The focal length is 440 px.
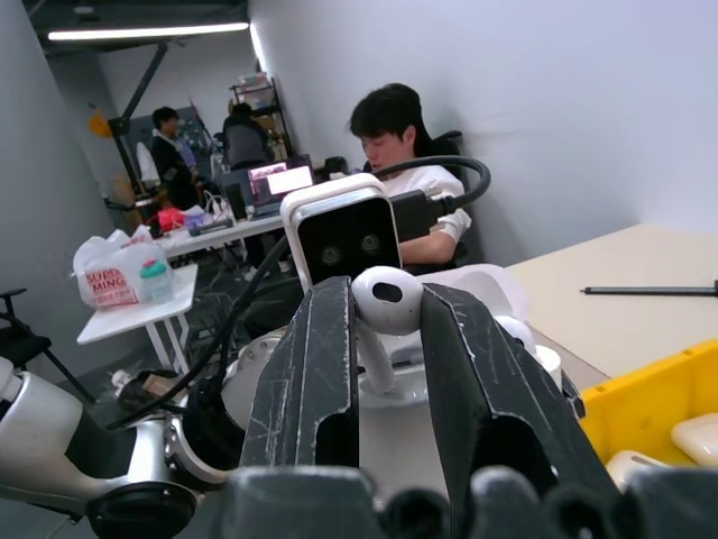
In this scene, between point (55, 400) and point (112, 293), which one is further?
point (112, 293)

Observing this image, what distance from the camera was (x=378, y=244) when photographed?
18.6 centimetres

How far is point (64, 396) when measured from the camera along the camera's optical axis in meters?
0.28

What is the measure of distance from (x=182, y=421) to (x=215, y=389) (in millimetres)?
37

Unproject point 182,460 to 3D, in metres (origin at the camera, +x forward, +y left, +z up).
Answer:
(0.282, 0.108, -0.121)

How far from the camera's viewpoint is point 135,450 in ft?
0.96

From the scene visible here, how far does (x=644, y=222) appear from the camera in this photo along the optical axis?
83.7cm

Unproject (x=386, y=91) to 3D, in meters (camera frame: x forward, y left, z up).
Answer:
(1.257, -0.096, 0.505)

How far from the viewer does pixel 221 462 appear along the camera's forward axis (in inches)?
11.06

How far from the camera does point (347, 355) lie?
0.07 meters

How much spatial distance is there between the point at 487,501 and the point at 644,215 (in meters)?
0.96

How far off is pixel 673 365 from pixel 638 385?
35 millimetres

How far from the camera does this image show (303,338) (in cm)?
7.1

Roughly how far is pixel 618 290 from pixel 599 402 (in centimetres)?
34.4

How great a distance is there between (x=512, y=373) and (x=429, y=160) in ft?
0.75

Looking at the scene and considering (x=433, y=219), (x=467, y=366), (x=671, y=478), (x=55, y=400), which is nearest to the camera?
(x=671, y=478)

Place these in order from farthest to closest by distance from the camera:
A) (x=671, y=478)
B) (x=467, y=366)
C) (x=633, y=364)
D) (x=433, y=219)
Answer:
(x=633, y=364) → (x=433, y=219) → (x=467, y=366) → (x=671, y=478)

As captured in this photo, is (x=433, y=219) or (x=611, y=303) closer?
(x=433, y=219)

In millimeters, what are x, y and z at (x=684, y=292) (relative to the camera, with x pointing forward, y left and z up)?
(568, -428, -29)

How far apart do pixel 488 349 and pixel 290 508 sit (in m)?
0.04

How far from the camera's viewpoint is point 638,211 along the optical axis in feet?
2.76

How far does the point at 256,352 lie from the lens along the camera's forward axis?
263mm

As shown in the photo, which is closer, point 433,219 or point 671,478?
point 671,478
